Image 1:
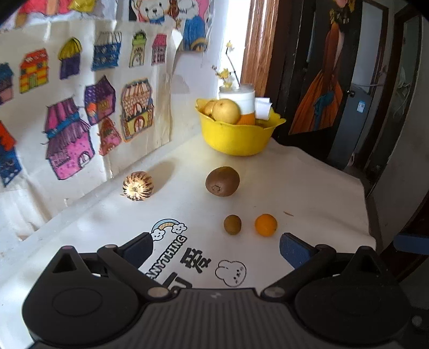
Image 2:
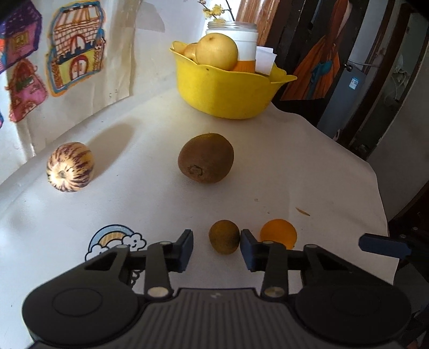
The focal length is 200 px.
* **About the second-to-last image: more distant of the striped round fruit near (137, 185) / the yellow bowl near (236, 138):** the yellow bowl
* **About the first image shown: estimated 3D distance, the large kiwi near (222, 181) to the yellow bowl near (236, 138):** 12.6 centimetres
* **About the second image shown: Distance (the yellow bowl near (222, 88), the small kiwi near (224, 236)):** 19.7 centimetres
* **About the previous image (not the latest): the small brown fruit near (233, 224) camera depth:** 28.7 centimetres
